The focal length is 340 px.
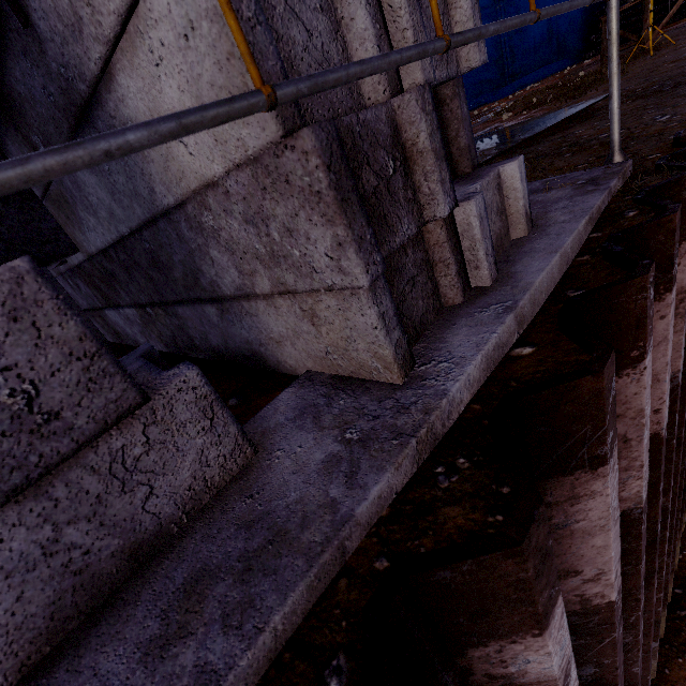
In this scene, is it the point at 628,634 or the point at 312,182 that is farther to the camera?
the point at 628,634

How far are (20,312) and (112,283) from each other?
1963mm

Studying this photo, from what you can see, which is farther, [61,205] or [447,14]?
[61,205]

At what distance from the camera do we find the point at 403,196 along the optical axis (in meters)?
1.07

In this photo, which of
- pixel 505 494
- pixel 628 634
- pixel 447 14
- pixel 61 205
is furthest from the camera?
pixel 628 634

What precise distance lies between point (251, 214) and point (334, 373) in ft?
1.95

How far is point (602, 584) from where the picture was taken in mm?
1329

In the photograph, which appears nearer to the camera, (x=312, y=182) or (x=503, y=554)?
(x=503, y=554)

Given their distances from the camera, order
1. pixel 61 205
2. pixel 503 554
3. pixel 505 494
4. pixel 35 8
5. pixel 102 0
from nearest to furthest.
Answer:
pixel 503 554 < pixel 505 494 < pixel 102 0 < pixel 35 8 < pixel 61 205

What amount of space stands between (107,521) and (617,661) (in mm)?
2386

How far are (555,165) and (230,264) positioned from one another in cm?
275

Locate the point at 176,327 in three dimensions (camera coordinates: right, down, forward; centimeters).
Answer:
(-98, -9, 202)

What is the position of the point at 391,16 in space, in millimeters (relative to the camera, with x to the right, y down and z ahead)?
(143, -958, 1007)

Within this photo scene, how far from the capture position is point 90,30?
0.89m

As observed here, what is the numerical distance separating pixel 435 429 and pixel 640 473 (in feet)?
4.30

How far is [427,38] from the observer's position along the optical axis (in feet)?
3.50

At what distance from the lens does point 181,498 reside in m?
0.91

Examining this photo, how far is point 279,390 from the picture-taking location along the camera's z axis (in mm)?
1395

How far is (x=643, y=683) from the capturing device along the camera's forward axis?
359cm

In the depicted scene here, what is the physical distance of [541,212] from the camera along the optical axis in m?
1.78

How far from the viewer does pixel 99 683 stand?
0.65 meters

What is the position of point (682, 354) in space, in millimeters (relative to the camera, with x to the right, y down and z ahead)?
(2059, 68, 2082)

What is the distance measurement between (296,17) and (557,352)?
45.6 inches
